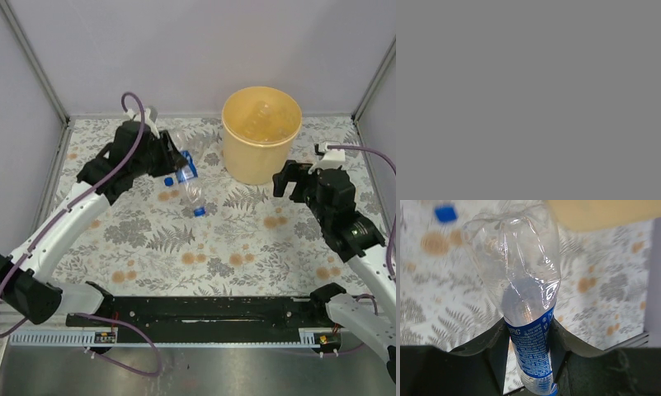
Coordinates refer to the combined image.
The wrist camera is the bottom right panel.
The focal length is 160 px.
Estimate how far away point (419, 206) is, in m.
0.247
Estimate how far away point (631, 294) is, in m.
0.588
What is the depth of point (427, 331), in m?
0.277
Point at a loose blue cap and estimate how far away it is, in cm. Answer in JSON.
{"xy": [446, 213], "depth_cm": 22.9}
